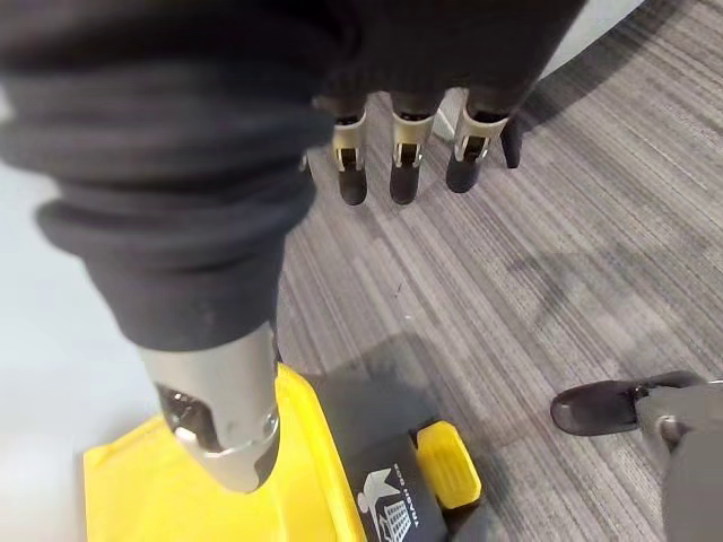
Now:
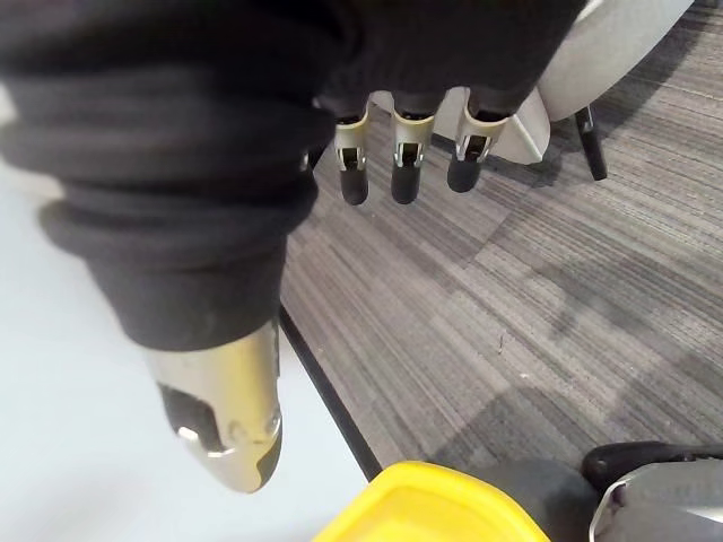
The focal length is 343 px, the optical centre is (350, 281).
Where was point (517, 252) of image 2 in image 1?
[433, 216]
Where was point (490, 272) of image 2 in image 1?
[408, 228]
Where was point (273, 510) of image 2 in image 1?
hidden
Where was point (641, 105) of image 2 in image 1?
[564, 109]
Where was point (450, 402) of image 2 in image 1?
[350, 328]
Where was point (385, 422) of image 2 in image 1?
[298, 336]
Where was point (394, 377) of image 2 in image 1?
[313, 302]
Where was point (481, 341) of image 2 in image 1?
[385, 285]
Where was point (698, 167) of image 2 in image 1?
[583, 177]
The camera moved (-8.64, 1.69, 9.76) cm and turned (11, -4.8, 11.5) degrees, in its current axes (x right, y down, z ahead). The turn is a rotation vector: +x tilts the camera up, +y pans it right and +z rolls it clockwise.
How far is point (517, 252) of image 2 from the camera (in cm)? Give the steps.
Same point in image 1: (433, 216)
Lens distortion: small
With the camera's turn undone = (433, 216) rotated by (-11, 4.8, -11.5) degrees = (454, 263)
Shift in x = 454 - 517 = -63 px
Pixels from centre = 454 - 350 = 104 px
Depth = (focal length * move right - pixels from centre * move ahead) / shift = (343 * (-8.64) - 104 * 9.76) / (-63) = (-2963.52 - 1015.04) / (-63) = -3978.56 / (-63) = 63.2 cm
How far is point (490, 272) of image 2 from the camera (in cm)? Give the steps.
Same point in image 1: (408, 228)
Lens distortion: small
With the camera's turn undone = (408, 228) rotated by (-11, 4.8, -11.5) degrees = (432, 280)
Shift in x = 432 - 490 = -58 px
Pixels from centre = 432 - 350 = 82 px
Depth = (focal length * move right - pixels from centre * move ahead) / shift = (343 * (-8.64) - 82 * 9.76) / (-58) = (-2963.52 - 800.32) / (-58) = -3763.84 / (-58) = 64.9 cm
